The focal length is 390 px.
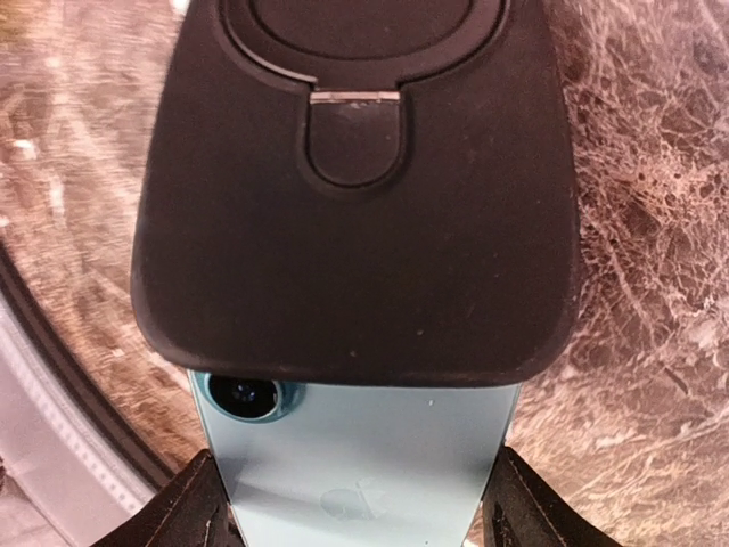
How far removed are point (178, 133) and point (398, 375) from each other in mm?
52

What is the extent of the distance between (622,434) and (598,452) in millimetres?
12

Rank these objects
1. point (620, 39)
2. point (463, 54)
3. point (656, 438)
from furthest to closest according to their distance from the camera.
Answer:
point (656, 438), point (620, 39), point (463, 54)

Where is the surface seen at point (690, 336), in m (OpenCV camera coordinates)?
(0.111, 0.020, 0.094)

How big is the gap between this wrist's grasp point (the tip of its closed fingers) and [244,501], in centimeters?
3.4

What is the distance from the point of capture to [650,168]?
0.087m

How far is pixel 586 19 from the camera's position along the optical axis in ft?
0.263

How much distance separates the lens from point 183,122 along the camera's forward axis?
0.192 ft

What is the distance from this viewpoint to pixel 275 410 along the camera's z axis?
72 mm

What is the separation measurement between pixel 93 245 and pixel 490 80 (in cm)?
18.5

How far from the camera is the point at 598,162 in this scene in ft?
0.301

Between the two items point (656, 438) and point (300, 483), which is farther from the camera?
point (656, 438)

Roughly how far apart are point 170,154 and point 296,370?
4.1cm

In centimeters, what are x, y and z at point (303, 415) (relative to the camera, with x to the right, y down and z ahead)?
(-1.0, 2.8, 7.4)

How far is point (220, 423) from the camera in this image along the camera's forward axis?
0.254 ft

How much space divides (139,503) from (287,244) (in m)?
0.293

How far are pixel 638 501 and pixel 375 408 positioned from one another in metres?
0.142

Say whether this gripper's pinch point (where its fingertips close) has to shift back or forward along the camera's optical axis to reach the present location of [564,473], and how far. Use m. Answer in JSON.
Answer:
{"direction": "forward", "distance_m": 0.028}

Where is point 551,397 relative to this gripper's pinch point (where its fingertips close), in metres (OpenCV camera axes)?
(0.066, -0.011, 0.022)

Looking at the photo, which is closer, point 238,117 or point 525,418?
point 238,117

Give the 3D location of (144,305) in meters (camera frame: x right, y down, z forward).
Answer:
(-0.034, 0.005, 0.057)

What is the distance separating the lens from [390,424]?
7.4 cm

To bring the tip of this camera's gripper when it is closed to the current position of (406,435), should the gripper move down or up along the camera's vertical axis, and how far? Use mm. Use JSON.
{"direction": "up", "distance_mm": 19}

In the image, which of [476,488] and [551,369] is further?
[551,369]

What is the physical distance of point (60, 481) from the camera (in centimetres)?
29.3

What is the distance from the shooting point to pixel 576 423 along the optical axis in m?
0.115

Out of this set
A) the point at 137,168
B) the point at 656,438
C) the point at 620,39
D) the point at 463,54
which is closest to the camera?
the point at 463,54
